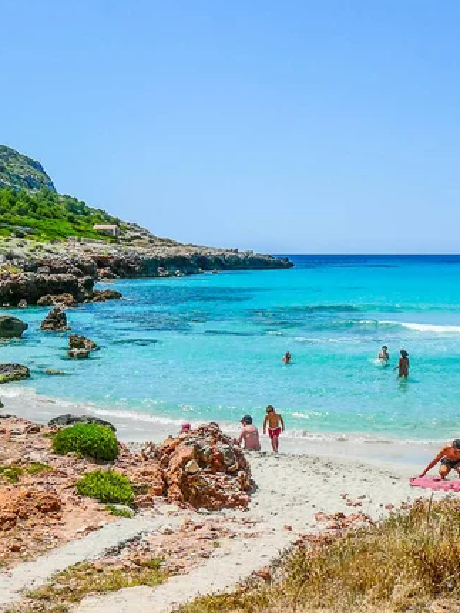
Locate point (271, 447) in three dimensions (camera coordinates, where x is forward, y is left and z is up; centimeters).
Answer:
(1858, -125, -430)

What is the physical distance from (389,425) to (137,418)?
8805 millimetres

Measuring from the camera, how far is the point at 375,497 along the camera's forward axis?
13.5 m

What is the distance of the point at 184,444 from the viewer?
533 inches

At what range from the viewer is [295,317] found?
187 ft

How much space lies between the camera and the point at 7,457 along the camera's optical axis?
1361cm

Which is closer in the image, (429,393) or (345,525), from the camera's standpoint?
(345,525)

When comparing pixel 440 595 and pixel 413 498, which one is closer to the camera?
pixel 440 595

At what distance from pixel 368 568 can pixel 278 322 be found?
4668 centimetres

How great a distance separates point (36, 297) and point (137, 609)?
56780 mm

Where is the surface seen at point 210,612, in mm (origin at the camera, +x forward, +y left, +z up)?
(6631, 219, -3377)

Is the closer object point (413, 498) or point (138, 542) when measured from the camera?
point (138, 542)

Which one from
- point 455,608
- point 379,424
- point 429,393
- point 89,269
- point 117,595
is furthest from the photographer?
point 89,269

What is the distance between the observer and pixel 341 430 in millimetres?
20619

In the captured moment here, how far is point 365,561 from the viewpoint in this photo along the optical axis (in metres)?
6.99

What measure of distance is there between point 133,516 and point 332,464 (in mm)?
6673

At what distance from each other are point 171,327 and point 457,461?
112ft

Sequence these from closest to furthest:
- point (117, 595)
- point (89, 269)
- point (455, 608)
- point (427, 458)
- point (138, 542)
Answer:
1. point (455, 608)
2. point (117, 595)
3. point (138, 542)
4. point (427, 458)
5. point (89, 269)

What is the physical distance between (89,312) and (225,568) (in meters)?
49.4

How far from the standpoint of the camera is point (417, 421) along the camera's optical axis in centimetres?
2147

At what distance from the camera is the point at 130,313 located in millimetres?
55981

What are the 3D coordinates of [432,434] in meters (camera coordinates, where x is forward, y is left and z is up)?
(20.05, -6.56, -4.18)

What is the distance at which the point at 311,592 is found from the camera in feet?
21.4
